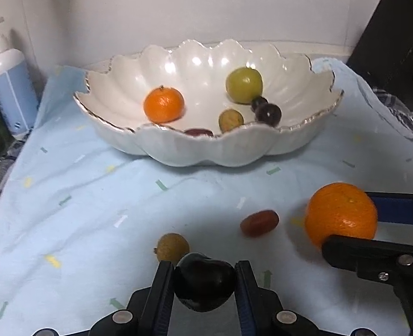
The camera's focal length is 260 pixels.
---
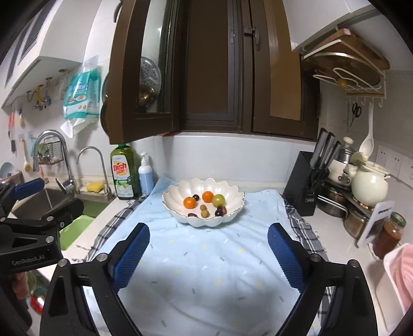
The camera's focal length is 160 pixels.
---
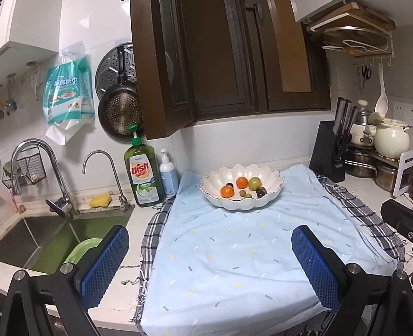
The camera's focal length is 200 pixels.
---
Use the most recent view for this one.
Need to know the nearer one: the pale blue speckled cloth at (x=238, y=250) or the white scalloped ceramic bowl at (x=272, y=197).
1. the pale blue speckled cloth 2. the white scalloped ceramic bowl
1
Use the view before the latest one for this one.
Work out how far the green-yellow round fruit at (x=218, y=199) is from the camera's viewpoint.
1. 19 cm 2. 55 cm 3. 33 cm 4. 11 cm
2
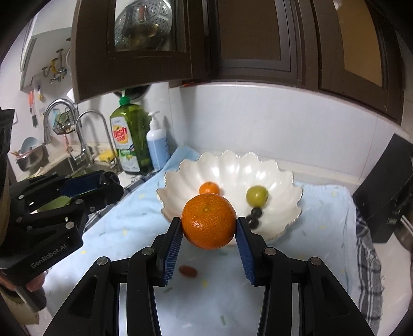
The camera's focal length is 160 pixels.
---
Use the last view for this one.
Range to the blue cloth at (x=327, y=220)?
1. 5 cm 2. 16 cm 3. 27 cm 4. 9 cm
3
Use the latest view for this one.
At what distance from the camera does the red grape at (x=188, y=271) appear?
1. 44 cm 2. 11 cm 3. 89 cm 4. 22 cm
4
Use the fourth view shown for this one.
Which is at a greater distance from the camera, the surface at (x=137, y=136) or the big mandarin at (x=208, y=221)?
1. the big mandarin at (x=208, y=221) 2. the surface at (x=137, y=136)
2
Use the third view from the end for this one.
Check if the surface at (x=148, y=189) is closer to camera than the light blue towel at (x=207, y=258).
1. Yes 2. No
2
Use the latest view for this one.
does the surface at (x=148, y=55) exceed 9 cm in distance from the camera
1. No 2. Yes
2
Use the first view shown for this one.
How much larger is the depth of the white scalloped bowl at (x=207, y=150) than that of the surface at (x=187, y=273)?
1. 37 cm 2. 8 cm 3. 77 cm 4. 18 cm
2
